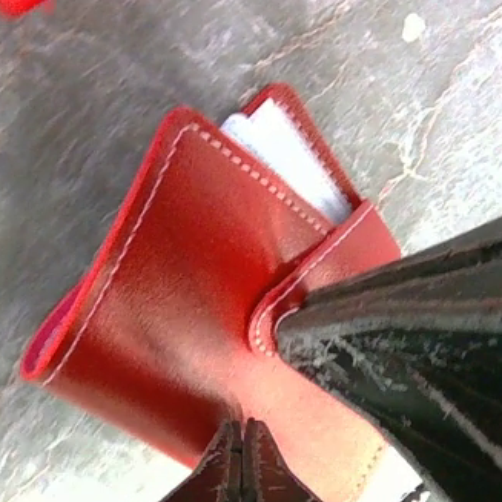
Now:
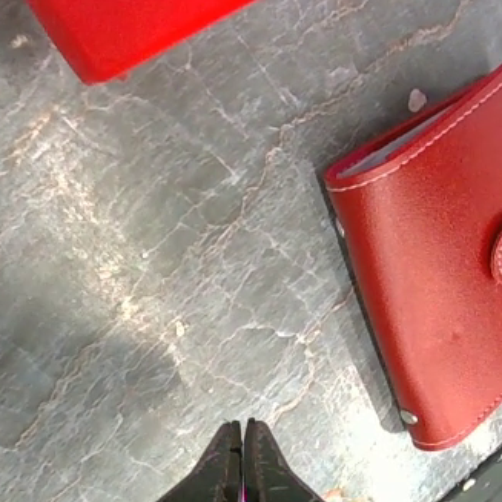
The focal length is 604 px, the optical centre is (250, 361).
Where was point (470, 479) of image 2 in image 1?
hidden
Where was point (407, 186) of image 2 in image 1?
moved
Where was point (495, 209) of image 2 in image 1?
moved
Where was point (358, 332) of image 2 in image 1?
hidden
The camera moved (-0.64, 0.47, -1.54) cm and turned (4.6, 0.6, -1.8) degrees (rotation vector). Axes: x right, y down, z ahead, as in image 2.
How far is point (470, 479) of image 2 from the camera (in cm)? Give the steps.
In image 1: hidden, so can't triangulate
Estimated depth: about 25.3 cm
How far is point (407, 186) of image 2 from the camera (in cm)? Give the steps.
In image 1: it moved, so can't triangulate
Estimated depth: about 15.8 cm
